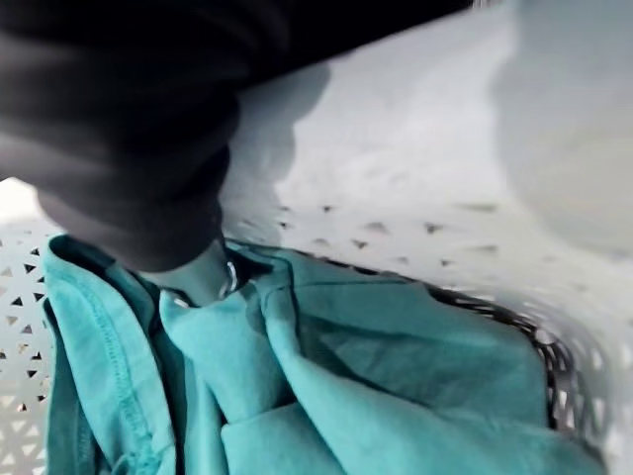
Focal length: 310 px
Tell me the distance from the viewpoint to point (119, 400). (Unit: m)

Approx. 0.131 m.

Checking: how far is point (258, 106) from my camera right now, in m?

Approx. 0.055 m.

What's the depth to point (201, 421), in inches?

Approx. 4.6 in.

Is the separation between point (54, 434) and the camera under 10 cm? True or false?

False.

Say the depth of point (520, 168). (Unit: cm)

Approx. 4.8 cm.

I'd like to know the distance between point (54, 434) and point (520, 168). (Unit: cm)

Approx. 20.8 cm.

